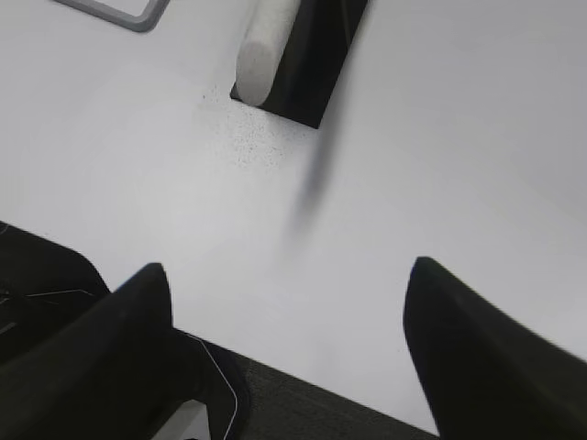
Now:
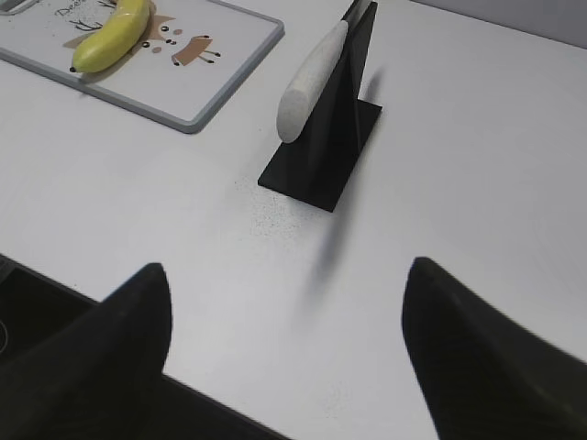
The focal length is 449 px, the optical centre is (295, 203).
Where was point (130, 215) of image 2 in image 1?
[91, 149]
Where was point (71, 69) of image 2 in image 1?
out of view
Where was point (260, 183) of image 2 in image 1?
[233, 97]
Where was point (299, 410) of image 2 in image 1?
[290, 345]
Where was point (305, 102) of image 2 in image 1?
[271, 57]
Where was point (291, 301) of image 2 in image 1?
[277, 237]
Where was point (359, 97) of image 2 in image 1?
out of view
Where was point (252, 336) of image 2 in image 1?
[240, 277]
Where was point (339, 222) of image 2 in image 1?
[326, 138]
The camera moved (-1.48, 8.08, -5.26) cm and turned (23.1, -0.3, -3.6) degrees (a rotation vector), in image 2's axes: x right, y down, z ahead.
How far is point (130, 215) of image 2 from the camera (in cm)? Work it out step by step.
Same point in image 1: (91, 149)
Lens distortion: small
With the camera's turn undone = (91, 149) rotated by (-23.1, 0.3, 3.6) degrees = (86, 320)
Shift in y = 320 - 215 = 105 px
Pixels from centre = 320 - 203 = 117 px
Depth = (focal length * move down - pixels from centre * move ahead) / shift = (449 * 8.08 - 117 * (-5.26)) / 105 = (3627.92 - (-615.42)) / 105 = 4243.34 / 105 = 40.4 cm
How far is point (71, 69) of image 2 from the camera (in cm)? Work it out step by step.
Same point in image 1: out of view, so can't triangulate
Estimated depth ~ 50.3 cm
